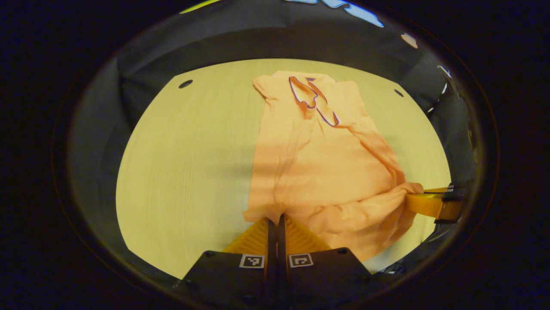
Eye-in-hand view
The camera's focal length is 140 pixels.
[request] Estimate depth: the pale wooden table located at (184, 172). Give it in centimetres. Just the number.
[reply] 20.4
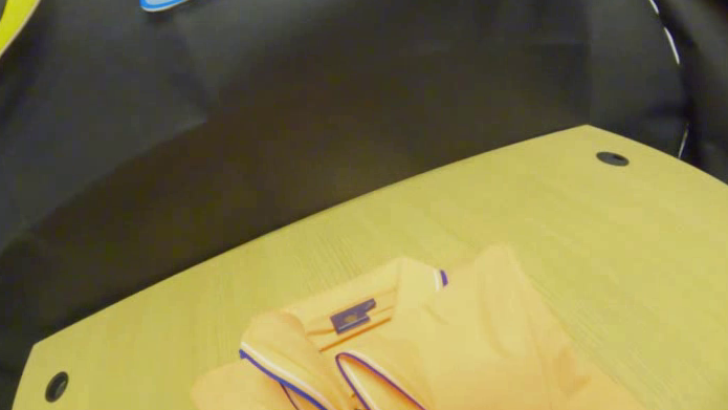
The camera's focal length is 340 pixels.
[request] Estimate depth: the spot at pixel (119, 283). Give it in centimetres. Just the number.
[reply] 37.9
